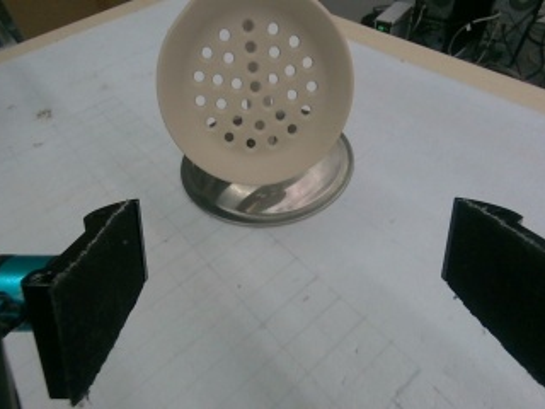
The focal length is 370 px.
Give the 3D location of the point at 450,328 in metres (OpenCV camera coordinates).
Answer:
(0.103, 0.072, 0.219)

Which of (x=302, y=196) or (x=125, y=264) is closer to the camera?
(x=125, y=264)

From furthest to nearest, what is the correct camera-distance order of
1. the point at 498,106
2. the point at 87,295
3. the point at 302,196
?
the point at 498,106, the point at 302,196, the point at 87,295

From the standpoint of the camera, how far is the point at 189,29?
7.12 inches

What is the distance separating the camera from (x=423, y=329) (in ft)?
0.719

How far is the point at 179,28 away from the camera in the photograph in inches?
7.05

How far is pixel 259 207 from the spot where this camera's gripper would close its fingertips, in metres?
0.164

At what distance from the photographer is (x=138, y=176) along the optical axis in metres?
0.312

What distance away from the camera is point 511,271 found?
0.078 meters

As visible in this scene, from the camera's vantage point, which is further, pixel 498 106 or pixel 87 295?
pixel 498 106

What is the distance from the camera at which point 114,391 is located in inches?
8.05

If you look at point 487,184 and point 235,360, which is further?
point 487,184

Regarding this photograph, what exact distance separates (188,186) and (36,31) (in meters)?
1.816

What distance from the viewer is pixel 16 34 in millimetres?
1864

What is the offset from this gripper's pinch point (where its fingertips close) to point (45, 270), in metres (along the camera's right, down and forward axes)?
(-0.044, 0.003, -0.048)

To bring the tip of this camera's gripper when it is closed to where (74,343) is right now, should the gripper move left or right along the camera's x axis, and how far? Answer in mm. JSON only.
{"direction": "left", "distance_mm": 40}

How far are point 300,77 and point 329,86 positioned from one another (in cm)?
1.6

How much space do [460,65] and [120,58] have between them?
1.320 ft

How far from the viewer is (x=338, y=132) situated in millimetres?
199

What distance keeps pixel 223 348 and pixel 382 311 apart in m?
0.098

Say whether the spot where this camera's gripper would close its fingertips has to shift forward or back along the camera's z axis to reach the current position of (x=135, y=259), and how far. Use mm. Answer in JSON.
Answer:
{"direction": "back", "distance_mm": 21}

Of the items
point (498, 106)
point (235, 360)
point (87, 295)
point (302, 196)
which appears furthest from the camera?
point (498, 106)

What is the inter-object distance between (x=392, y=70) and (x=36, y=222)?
1.214 ft

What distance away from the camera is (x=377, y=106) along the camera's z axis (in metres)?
0.361

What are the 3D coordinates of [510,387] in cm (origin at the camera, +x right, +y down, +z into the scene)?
(12.3, 9.5, 19.7)

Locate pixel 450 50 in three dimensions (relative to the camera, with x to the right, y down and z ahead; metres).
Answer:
(0.726, -0.630, 1.540)

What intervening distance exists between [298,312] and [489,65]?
1660 millimetres
